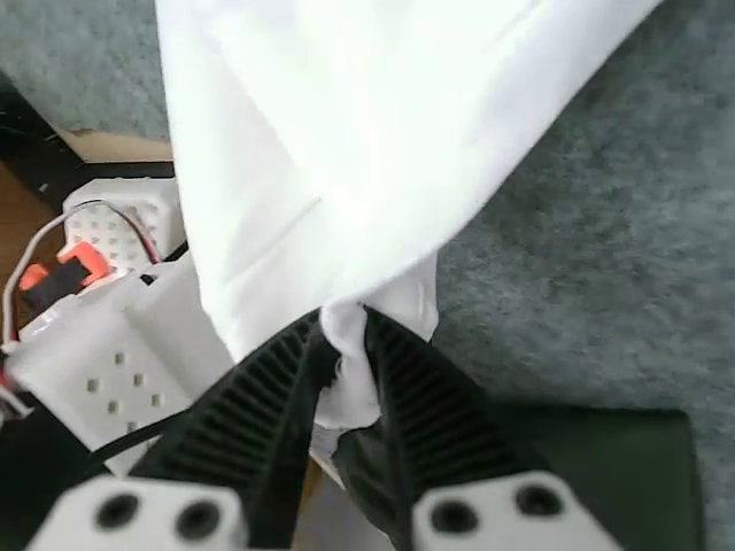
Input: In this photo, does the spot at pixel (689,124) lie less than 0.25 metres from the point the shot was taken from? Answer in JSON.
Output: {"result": true}
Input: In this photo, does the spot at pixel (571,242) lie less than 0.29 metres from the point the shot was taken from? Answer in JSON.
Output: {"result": true}
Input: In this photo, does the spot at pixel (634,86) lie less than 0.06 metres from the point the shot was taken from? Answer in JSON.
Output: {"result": false}
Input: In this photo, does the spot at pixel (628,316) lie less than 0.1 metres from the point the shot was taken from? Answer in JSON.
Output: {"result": false}
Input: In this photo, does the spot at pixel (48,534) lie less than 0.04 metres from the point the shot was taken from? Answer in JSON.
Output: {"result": false}
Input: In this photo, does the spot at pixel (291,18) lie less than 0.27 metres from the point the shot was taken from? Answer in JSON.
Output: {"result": true}
